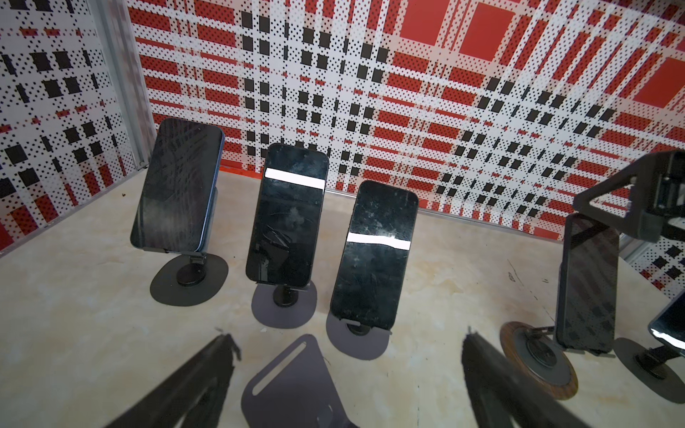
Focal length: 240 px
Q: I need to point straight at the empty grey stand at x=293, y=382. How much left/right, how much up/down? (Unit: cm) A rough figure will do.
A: 4 to the left and 8 down
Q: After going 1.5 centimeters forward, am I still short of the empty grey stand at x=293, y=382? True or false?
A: True.
